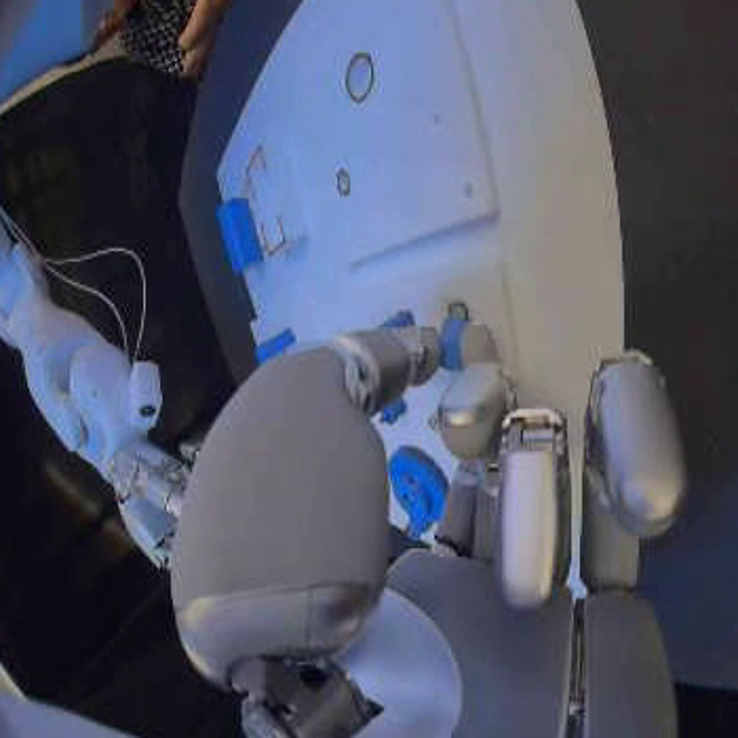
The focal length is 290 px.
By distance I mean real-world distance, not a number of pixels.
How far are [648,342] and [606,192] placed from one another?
54 mm

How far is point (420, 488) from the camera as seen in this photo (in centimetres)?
22.0

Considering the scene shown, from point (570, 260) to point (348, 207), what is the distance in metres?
0.13

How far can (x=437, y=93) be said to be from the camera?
0.351ft

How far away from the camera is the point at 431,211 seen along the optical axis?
5.20 inches

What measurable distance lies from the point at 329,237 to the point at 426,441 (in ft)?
0.47

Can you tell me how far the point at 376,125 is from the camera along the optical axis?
0.443 feet

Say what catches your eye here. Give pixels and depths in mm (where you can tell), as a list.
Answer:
- small blue peg (452,332)
- disc (418,490): 221 mm

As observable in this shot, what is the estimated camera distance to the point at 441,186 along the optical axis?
123mm

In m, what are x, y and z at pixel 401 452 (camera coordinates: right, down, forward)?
(0.027, 0.056, 0.236)

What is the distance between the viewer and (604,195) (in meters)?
0.08

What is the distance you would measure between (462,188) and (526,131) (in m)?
0.04

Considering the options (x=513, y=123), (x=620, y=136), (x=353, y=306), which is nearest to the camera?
(x=620, y=136)

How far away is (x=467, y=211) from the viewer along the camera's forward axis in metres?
0.12

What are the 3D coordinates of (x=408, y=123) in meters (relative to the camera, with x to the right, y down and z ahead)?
(0.015, -0.097, 0.123)

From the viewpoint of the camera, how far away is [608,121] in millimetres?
68

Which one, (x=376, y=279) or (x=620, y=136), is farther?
(x=376, y=279)

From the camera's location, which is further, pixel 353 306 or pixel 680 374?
pixel 353 306
